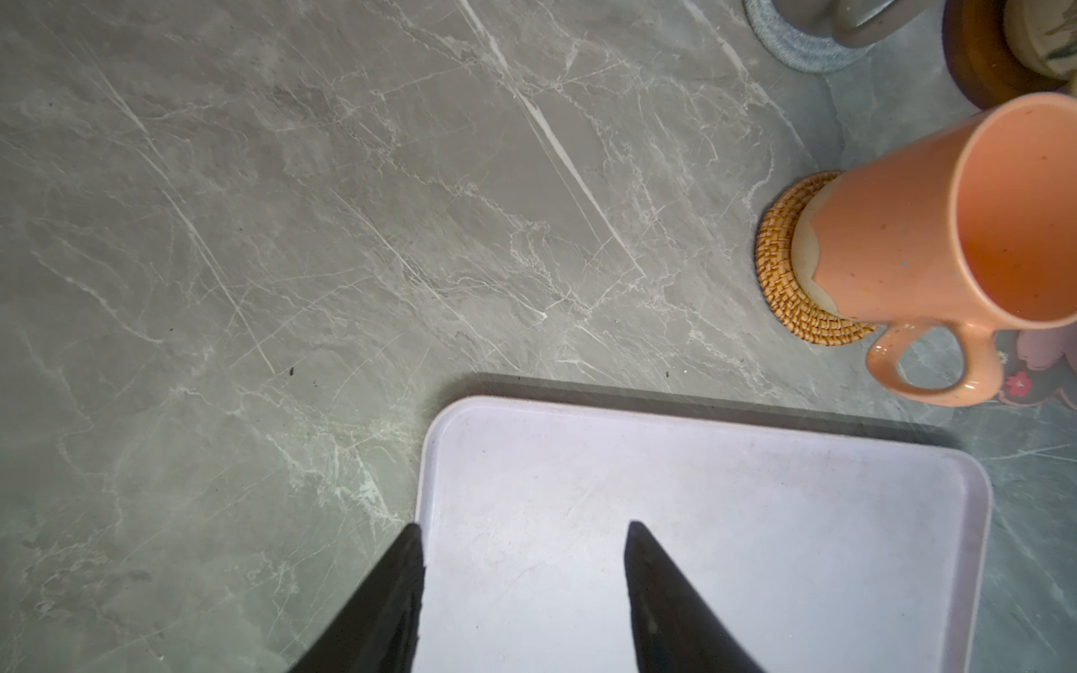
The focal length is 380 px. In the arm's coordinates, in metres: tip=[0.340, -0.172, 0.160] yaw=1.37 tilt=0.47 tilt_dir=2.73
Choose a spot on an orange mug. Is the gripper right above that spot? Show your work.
Orange mug: at (937, 236)
Going straight down, the gripper lands at: (503, 415)
Gap right in the picture ≈ 0.176 m
Gap up in the picture ≈ 0.086 m
Picture right, in the arm's axes = (cos(yaw), sin(yaw)) = (cos(1.37), sin(1.37)) = (0.199, 0.980)
Picture up, in the arm's axes = (-sin(yaw), cos(yaw)) = (-0.980, 0.199)
Move = gap right · picture right + gap up · picture up = 0.176 · (0.199, 0.980) + 0.086 · (-0.980, 0.199) = (-0.049, 0.190) m
Goal = tip + move = (0.340, -0.172) + (-0.049, 0.190) = (0.291, 0.018) m
Distance to move = √((-0.049)² + 0.190²) = 0.196 m
Lined up (within 0.02 m)? 0.196 ≥ 0.02, so no
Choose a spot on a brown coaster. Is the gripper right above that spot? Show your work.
Brown coaster: at (817, 326)
Going straight down, the gripper lands at: (503, 415)
Gap right in the picture ≈ 0.208 m
Gap up in the picture ≈ 0.052 m
Picture right, in the arm's axes = (cos(yaw), sin(yaw)) = (cos(1.37), sin(1.37)) = (0.199, 0.980)
Picture up, in the arm's axes = (-sin(yaw), cos(yaw)) = (-0.980, 0.199)
Move = gap right · picture right + gap up · picture up = 0.208 · (0.199, 0.980) + 0.052 · (-0.980, 0.199) = (-0.010, 0.214) m
Goal = tip + move = (0.340, -0.172) + (-0.010, 0.214) = (0.330, 0.042) m
Distance to move = √((-0.010)² + 0.214²) = 0.214 m
Lined up (within 0.02 m)? 0.214 ≥ 0.02, so no
